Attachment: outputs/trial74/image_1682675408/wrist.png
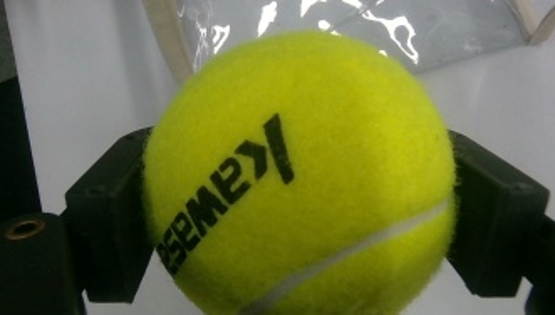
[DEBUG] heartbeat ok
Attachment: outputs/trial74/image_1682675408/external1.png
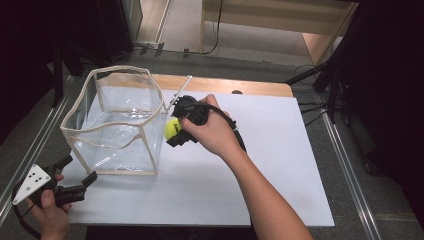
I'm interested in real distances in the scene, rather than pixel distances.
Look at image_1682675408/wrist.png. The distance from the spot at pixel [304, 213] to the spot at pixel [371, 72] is 3 centimetres.
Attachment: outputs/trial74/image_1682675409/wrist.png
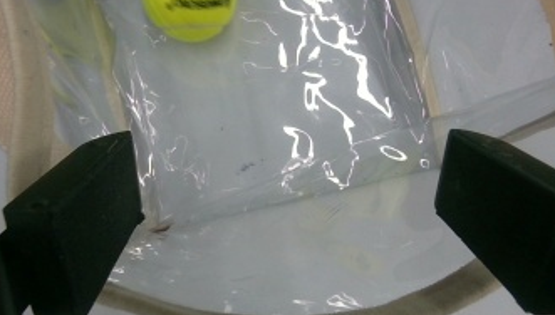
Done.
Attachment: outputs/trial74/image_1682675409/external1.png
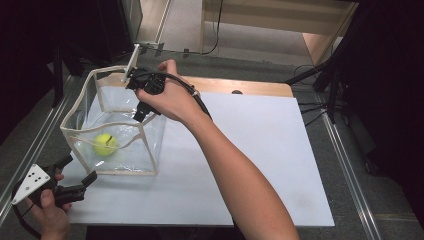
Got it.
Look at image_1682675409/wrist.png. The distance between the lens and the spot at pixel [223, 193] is 29 centimetres.
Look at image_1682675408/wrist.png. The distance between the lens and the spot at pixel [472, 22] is 27 centimetres.
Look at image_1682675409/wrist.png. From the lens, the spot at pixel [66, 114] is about 29 centimetres away.
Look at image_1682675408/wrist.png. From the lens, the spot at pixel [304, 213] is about 6 centimetres away.
